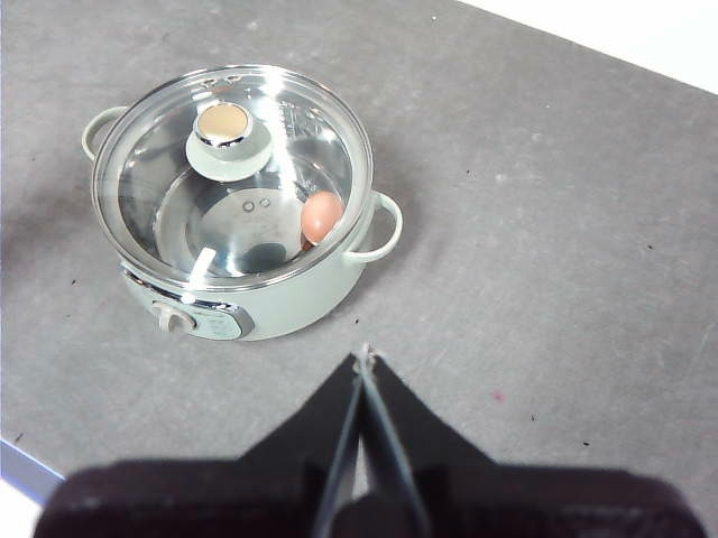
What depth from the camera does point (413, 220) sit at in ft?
1.91

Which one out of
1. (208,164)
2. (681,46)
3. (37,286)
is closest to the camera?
(208,164)

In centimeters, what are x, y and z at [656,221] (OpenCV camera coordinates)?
(33.7, -5.4, 59.3)

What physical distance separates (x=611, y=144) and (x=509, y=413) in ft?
1.23

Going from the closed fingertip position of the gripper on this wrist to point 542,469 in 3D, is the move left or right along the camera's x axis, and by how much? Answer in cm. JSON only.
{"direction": "right", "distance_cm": 1.9}

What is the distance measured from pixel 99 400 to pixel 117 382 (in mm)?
21

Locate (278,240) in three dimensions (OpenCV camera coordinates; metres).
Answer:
(-0.095, -0.029, 0.538)

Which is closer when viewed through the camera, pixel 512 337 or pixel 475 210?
pixel 512 337

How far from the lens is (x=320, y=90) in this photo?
45.6cm

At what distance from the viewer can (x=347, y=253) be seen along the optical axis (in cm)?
42.2

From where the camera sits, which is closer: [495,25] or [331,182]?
[331,182]

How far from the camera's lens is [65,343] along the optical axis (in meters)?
0.50

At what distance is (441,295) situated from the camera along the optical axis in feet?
1.78

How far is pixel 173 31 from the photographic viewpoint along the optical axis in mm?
696

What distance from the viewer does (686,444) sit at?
1.587ft

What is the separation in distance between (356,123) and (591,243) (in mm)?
311

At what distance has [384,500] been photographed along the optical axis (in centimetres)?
9.0

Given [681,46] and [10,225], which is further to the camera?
[681,46]

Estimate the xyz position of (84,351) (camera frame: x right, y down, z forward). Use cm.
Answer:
(-27.7, 8.2, 49.6)

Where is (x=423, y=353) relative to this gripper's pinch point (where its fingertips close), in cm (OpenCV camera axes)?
(5.5, 5.8, 38.9)

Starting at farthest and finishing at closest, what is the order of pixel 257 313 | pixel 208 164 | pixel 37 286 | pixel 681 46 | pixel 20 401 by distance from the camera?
1. pixel 681 46
2. pixel 37 286
3. pixel 20 401
4. pixel 257 313
5. pixel 208 164

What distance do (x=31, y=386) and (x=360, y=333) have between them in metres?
0.32

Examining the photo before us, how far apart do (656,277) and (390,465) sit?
56.8 cm

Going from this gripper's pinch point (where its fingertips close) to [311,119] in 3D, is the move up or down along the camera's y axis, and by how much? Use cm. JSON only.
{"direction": "up", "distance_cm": 16.8}

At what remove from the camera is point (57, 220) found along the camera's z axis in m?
0.56

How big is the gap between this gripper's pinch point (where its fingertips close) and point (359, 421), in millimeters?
11

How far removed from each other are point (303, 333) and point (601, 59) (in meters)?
0.56
